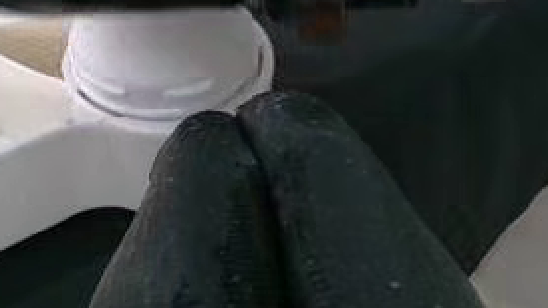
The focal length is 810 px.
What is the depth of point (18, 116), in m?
0.178
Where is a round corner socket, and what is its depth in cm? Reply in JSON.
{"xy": [163, 60], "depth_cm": 15.3}
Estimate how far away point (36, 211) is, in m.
0.172
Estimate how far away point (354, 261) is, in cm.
6.4
